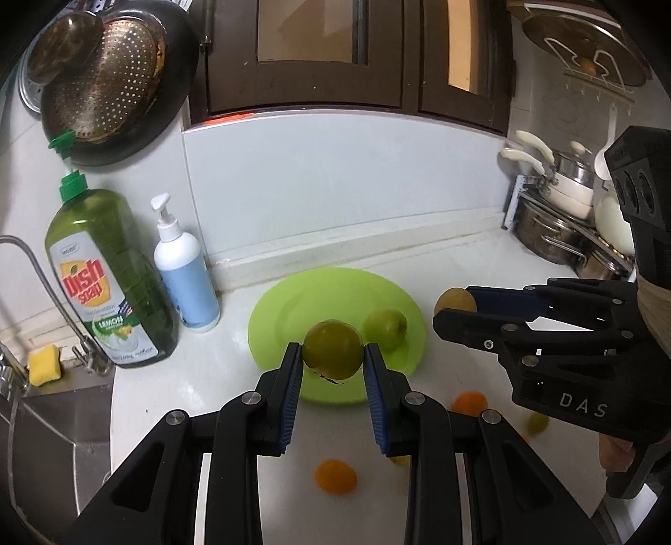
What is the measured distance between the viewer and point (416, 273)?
1.413ft

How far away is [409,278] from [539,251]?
411 mm

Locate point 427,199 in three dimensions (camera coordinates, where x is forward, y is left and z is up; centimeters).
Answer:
(46.6, -18.7, 16.8)

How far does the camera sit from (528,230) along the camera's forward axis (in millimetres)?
513

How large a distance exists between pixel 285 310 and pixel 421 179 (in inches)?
13.21

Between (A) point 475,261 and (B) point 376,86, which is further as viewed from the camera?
(A) point 475,261

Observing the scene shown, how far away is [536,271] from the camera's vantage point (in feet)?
1.474

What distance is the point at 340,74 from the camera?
32.0 centimetres

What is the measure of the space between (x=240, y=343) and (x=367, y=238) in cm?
27.4

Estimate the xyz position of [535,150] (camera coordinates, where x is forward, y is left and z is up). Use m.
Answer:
(0.443, -0.526, 0.349)

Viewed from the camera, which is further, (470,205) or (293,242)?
(470,205)

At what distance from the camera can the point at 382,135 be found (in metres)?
0.351

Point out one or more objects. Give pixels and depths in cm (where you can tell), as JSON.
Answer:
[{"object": "green apple", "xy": [385, 328], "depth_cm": 27.3}, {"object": "yellow sponge", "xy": [43, 362]}, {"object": "brownish-yellow fruit", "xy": [454, 300], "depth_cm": 13.8}, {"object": "lime green plate", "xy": [285, 302], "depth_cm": 35.1}, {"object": "white pump bottle", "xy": [186, 268], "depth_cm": 25.6}, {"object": "sink", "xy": [42, 439]}]

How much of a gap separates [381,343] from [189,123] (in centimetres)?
39.0

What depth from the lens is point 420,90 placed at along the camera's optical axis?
38.2cm

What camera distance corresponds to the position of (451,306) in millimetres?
137

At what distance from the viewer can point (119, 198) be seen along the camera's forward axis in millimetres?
194

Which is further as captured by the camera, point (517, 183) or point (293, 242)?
point (517, 183)
